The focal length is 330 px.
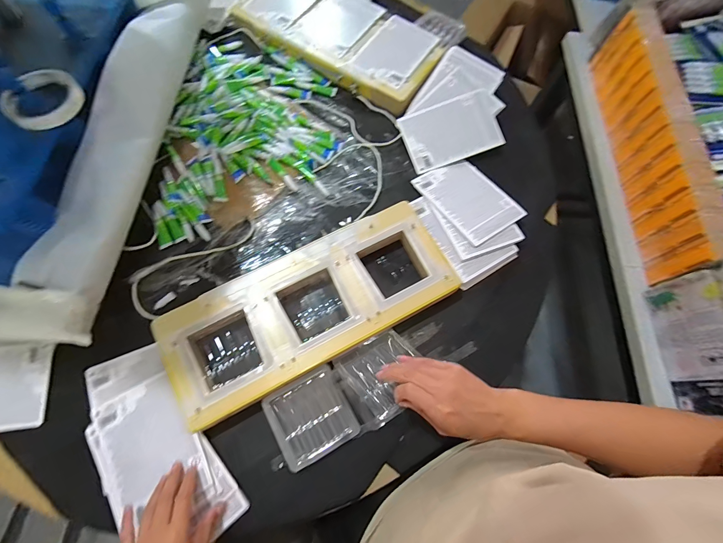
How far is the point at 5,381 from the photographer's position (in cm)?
46.2

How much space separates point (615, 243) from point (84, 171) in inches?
33.71

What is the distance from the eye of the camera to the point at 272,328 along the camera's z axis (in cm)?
47.3

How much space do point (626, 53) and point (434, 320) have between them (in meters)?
0.625

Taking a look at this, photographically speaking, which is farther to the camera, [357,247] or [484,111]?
[484,111]

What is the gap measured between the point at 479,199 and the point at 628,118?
1.094 feet

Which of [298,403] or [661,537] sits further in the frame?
[298,403]

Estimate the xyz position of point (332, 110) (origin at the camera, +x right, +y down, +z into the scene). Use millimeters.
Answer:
(-57, -315, 653)

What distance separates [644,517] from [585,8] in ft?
3.275

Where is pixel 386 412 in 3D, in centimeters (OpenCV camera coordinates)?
(3.5, 19.3, 45.7)

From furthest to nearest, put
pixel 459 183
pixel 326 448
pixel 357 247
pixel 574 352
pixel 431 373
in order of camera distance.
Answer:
1. pixel 574 352
2. pixel 459 183
3. pixel 357 247
4. pixel 326 448
5. pixel 431 373

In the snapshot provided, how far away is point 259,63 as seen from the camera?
66.5cm

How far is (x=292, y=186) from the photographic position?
0.582 m

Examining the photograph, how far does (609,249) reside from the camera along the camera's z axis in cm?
59.5

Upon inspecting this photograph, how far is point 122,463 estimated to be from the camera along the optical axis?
17.16 inches

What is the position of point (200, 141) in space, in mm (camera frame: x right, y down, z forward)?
(-282, -226, 582)

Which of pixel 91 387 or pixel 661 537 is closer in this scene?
pixel 661 537

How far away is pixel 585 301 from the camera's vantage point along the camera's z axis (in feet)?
4.144

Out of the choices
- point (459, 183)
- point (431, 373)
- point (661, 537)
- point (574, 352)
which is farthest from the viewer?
point (574, 352)

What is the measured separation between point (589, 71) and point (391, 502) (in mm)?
882

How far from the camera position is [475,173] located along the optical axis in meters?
0.599

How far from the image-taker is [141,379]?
48.2cm

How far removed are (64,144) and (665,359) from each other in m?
0.934
